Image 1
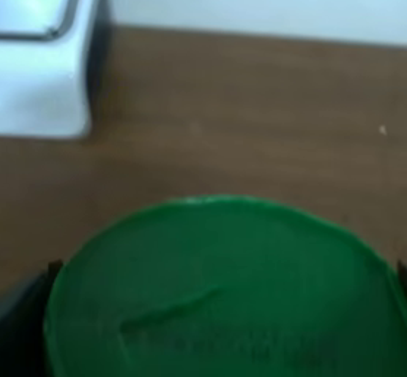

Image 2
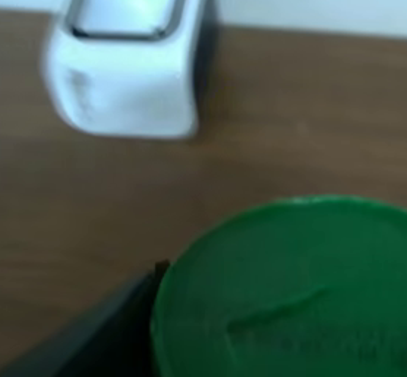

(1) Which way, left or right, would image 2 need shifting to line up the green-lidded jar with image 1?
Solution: Left.
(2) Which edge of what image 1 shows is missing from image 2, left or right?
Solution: Right.
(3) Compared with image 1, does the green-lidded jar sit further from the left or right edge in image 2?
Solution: Left.
